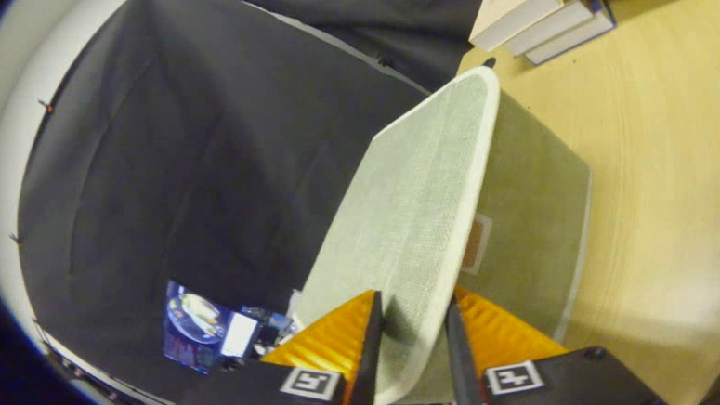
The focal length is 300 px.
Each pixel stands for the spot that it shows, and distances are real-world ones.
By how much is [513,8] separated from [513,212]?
35.0cm

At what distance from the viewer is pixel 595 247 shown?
0.710 ft

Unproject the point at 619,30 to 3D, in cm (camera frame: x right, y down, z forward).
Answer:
(33.5, -26.0, 22.7)

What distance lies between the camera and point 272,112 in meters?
0.911

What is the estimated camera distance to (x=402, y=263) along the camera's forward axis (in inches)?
6.44

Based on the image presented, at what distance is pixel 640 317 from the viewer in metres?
0.144

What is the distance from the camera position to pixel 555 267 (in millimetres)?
201

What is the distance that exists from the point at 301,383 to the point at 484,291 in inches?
5.09

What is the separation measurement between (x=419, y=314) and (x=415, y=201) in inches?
3.18

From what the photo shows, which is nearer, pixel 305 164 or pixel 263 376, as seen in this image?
pixel 263 376

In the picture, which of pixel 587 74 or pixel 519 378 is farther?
pixel 587 74

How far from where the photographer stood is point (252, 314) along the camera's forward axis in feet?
3.232

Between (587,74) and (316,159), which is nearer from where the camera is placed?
(587,74)

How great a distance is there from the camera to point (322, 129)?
95.2cm

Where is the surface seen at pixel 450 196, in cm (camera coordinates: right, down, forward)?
(4.5, -0.3, 15.0)

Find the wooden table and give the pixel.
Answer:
(687, 125)

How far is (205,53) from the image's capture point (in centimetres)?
81.8

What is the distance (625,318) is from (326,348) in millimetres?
231
